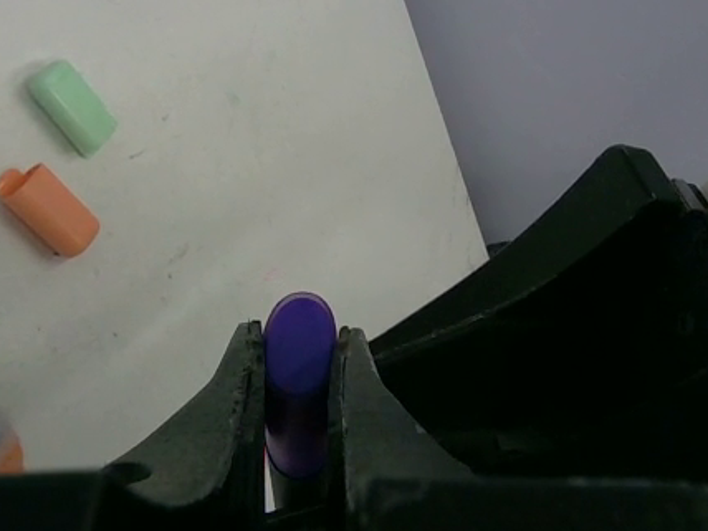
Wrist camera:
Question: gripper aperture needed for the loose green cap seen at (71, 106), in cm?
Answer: 2.4 cm

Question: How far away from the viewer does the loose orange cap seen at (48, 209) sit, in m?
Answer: 0.276 m

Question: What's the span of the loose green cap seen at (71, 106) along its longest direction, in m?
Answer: 0.041 m

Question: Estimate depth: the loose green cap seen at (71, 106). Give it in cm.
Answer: 29.3 cm

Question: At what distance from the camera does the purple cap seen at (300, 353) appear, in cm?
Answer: 12.8 cm

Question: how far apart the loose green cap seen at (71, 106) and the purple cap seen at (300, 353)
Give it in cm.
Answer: 21.8 cm

